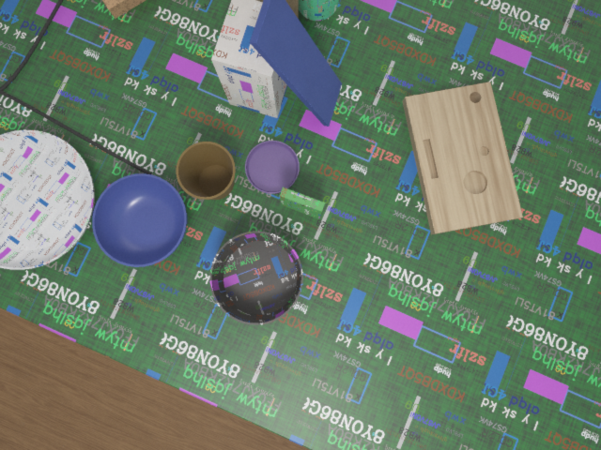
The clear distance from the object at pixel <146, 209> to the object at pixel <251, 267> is 5.7 cm.
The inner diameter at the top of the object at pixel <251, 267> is 11.9 cm.
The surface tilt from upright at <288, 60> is 26 deg.
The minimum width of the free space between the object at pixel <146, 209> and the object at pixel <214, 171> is 1.5 cm.
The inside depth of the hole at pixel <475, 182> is 0.8 cm.
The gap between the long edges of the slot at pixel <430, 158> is 1.1 cm.
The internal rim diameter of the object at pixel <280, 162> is 7.7 cm.
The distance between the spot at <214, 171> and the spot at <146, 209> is 11.6 cm.
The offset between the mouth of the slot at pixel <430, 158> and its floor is 0.7 cm.
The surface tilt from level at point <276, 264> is 0 deg.
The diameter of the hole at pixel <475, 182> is 3.5 cm.
